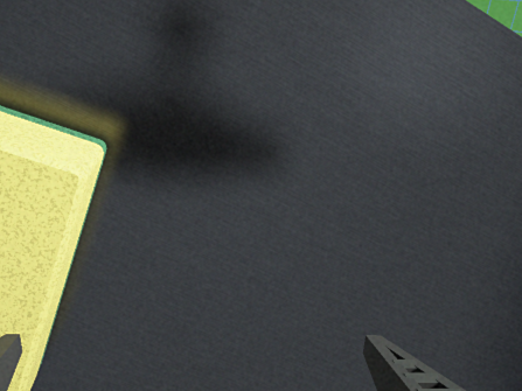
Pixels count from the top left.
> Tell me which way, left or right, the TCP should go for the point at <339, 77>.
right
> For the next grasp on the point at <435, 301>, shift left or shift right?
right
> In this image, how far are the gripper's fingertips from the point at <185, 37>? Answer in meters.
0.097 meters
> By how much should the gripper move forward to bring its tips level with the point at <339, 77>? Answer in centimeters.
7.1 centimeters
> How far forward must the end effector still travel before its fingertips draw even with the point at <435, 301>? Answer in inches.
2.8 inches
